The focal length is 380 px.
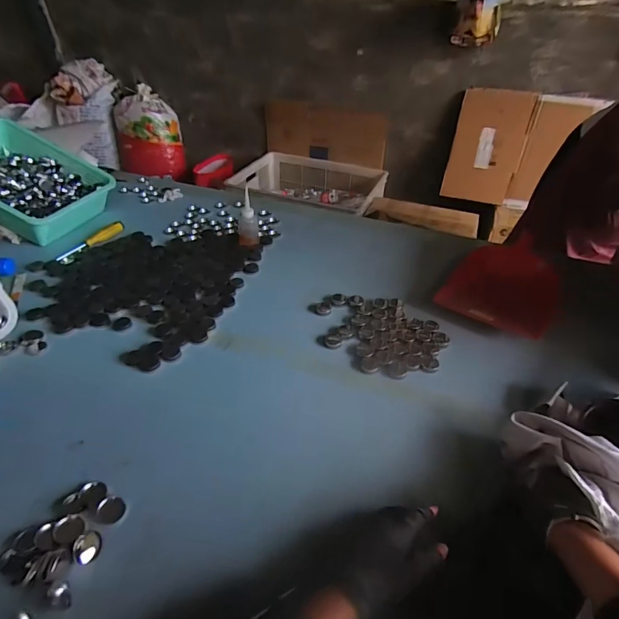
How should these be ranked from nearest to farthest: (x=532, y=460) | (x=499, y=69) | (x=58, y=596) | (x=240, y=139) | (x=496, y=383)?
1. (x=58, y=596)
2. (x=532, y=460)
3. (x=496, y=383)
4. (x=499, y=69)
5. (x=240, y=139)

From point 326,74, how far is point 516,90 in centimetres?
94.0

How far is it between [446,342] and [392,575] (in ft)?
1.522

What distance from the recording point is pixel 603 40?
4.985ft

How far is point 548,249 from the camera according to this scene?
1.265 m

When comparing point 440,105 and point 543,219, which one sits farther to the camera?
point 440,105

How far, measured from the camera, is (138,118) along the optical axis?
2301mm

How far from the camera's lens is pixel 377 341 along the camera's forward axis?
76.5cm

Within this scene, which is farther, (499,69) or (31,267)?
(499,69)

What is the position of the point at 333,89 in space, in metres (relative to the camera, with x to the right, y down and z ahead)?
(0.128, -1.194, 2.064)

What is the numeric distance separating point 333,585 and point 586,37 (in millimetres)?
2105

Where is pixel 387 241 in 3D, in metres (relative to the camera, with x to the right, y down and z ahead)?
(0.235, -0.204, 1.143)

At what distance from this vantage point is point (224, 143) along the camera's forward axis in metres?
2.395

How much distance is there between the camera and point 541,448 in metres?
0.549

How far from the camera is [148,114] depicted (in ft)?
7.567

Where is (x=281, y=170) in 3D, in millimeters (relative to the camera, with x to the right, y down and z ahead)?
(-170, -858, 2350)

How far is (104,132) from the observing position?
2.314 meters

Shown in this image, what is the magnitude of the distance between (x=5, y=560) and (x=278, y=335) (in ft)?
1.672

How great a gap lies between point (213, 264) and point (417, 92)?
5.196 ft

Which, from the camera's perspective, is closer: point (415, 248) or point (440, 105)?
point (415, 248)

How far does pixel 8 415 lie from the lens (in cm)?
63.7

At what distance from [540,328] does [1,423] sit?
973 millimetres

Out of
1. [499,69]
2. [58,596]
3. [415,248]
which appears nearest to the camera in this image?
[58,596]
